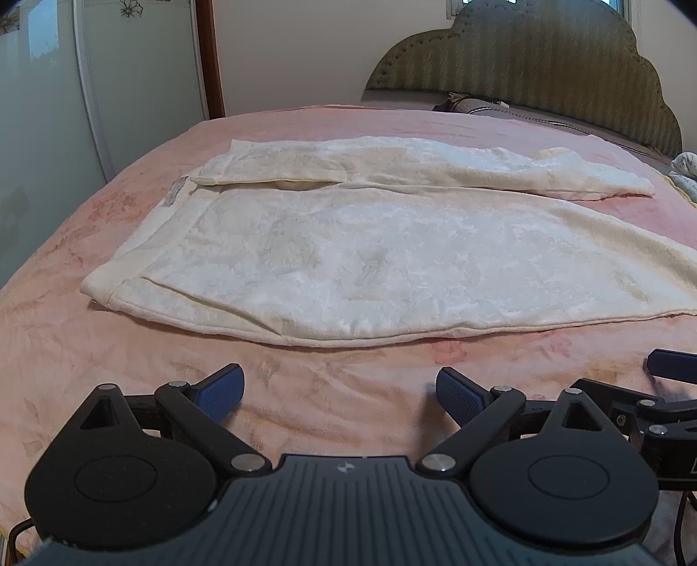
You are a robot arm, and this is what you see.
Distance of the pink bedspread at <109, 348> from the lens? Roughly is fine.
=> 7 inches
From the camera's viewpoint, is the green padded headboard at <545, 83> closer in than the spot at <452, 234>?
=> no
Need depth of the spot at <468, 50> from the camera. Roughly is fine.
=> 47 inches
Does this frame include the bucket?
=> no
